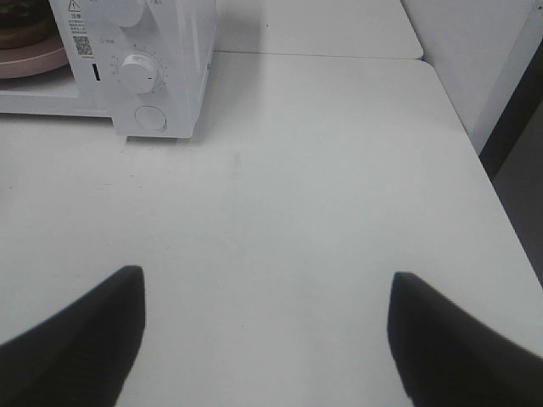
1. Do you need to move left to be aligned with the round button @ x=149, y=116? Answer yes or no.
yes
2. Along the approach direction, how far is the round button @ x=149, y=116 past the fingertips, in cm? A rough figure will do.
about 39cm
